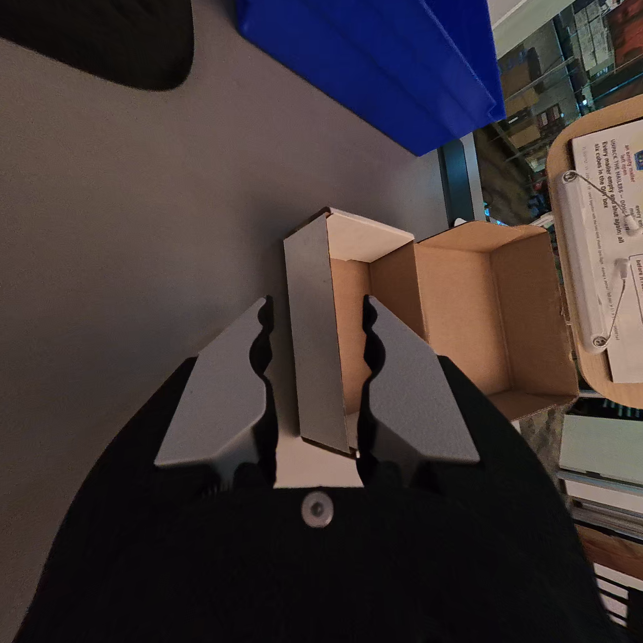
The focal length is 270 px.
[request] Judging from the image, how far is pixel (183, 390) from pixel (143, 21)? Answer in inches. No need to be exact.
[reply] 8
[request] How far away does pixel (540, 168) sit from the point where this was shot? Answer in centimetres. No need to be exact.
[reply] 397
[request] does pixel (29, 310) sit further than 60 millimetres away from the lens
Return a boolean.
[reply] true
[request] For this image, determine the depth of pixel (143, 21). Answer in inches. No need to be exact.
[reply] 6
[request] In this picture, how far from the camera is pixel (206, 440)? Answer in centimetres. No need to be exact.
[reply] 7
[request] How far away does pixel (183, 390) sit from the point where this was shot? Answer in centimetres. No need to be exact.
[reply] 8
